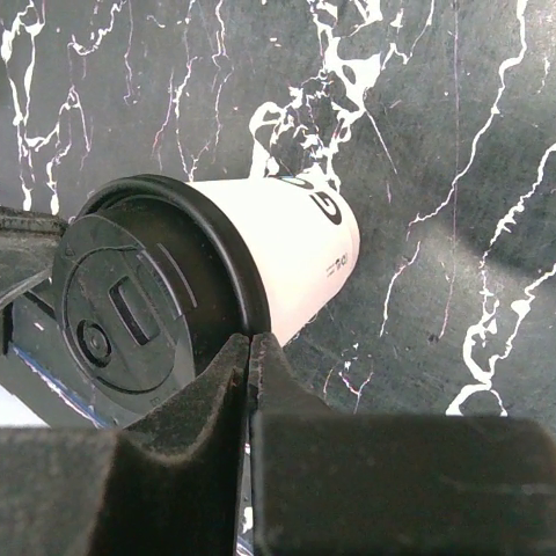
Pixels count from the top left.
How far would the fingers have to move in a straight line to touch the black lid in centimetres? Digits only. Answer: 3.3
